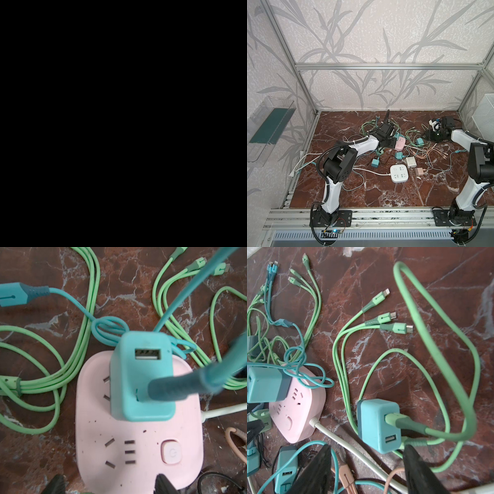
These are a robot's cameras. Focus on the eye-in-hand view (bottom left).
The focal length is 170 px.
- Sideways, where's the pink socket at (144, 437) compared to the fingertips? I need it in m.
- I need to move sideways to line up with the pink socket at (144, 437), and the move is 0.025 m right.
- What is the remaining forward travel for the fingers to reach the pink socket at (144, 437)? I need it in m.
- Only counting the approach direction, the pink socket at (144, 437) is forward of the fingertip plane by 0.032 m.
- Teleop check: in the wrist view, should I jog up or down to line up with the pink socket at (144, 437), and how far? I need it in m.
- In the gripper's frame, the pink socket at (144, 437) sits relative to its pointing line, up or down, at 0.004 m up.
